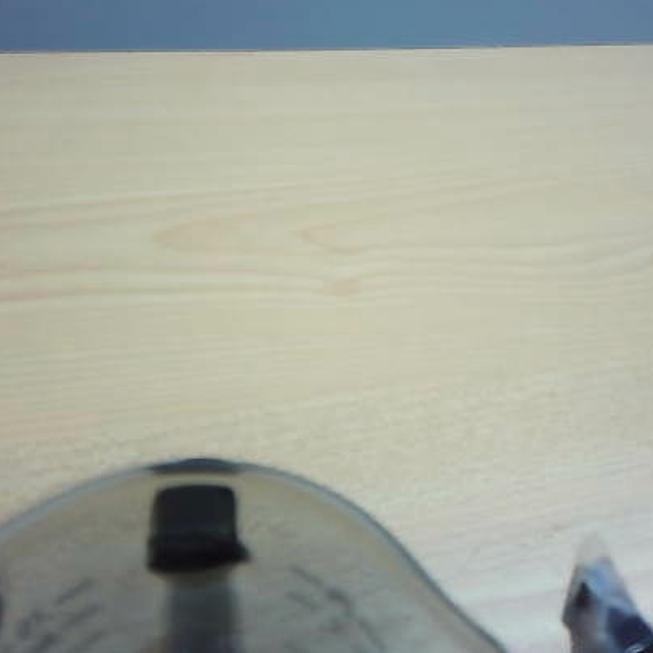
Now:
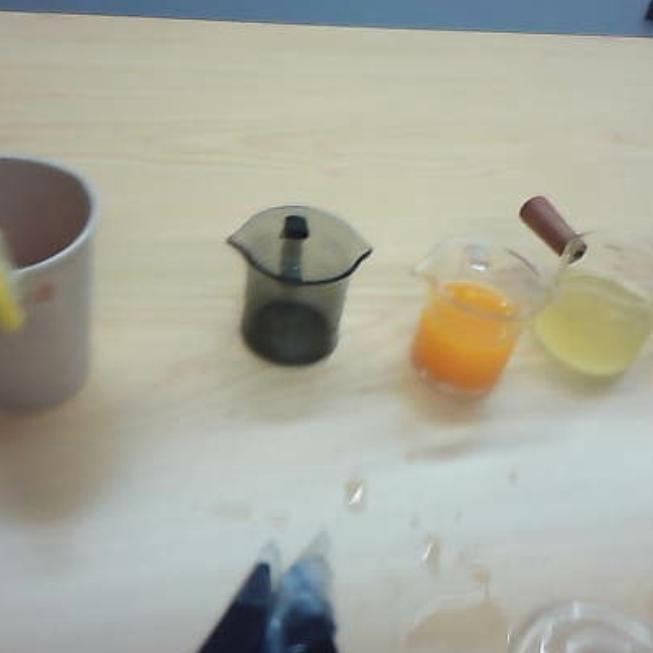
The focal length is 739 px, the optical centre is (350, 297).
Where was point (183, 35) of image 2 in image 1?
[71, 74]
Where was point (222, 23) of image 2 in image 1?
[142, 56]
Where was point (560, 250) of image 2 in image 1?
out of view
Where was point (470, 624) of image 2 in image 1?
out of view
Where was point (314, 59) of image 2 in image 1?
[293, 95]
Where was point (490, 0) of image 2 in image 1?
hidden
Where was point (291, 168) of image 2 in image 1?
[250, 287]
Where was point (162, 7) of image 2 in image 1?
hidden
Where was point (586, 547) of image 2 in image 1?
out of view
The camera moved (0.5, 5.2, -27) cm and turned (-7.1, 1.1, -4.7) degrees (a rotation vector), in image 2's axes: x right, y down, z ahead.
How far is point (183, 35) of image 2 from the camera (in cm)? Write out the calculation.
In image 1: (71, 74)
Lens distortion: small
Corrected for the turn = (71, 74) rotated by (7.1, -1.1, 4.7) degrees = (65, -57)
Parallax in x = 65 - 183 = -118 px
Pixels from centre = 65 - 350 = -285 px
Depth = (focal length × move right - pixels from centre × move ahead) / parallax = (739 × 0.5 - (-285) × (-27)) / (-118) = (369.5 - 7695) / (-118) = -7325.5 / (-118) = 62.1 cm
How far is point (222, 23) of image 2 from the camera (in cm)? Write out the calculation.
In image 1: (142, 56)
Lens distortion: small
Corrected for the turn = (142, 56) rotated by (7.1, -1.1, 4.7) degrees = (141, -70)
Parallax in y = -70 - 23 = -93 px
Pixels from centre = -70 - 297 = -367 px
Depth = (focal length × move down - pixels from centre × move ahead) / parallax = (739 × 5.2 - (-367) × (-27)) / (-93) = (3842.8 - 9909) / (-93) = -6066.2 / (-93) = 65.2 cm
